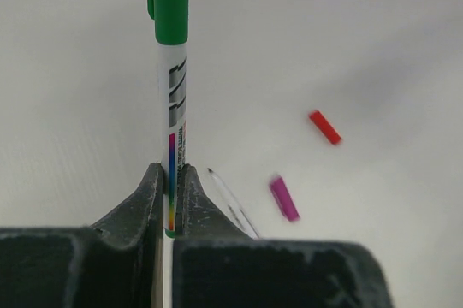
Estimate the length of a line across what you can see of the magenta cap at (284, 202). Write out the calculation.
Actual size ~ 4.2 cm
Opposite edges: (273, 178), (293, 220)
Size in pixels = sqrt((293 - 273)**2 + (220 - 178)**2) = 47 px
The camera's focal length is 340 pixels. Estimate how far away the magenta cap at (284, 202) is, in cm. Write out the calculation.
Distance = focal length * actual size / size in pixels = 340 * 4.2 / 47 = 30.4 cm
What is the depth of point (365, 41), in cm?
41.2
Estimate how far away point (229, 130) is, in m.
0.323
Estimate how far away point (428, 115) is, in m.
0.404
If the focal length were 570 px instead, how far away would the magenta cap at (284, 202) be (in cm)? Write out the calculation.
Distance = focal length * actual size / size in pixels = 570 * 4.2 / 47 = 50.9 cm
